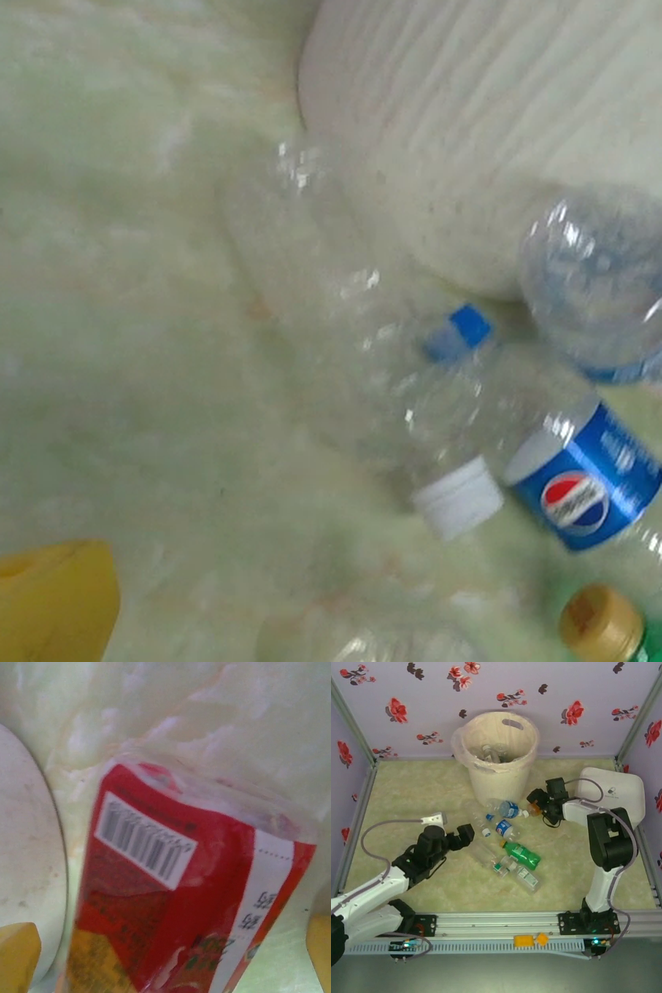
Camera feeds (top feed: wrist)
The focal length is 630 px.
[INFO] sideways alignment to the blue-labelled bottle located at (589,489) (millimeters; use signs: + is right): +67
[INFO] axial distance tip to the blue-labelled bottle located at (589,489) (millimeters): 124
